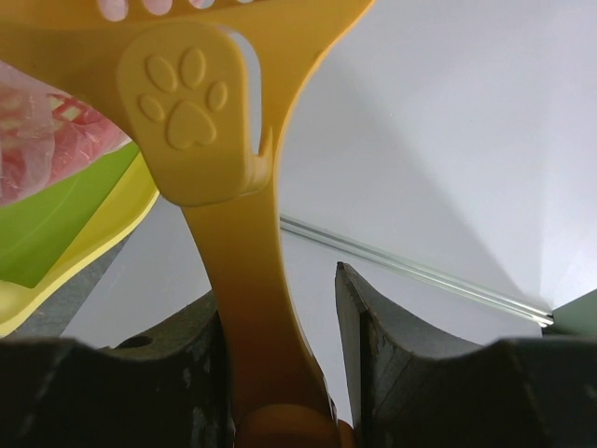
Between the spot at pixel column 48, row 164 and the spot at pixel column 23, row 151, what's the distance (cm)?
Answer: Just about 1.1 centimeters.
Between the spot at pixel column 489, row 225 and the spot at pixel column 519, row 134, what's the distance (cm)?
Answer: Just about 21.4 centimeters.
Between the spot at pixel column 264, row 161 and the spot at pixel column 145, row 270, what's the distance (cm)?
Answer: Just about 73.6 centimeters.
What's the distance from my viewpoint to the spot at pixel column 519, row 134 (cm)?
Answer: That's 54.2 centimeters.
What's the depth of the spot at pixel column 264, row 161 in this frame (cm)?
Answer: The spot at pixel column 264, row 161 sits about 7.1 centimeters away.
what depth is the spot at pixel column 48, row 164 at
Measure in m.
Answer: Close to 0.138 meters.
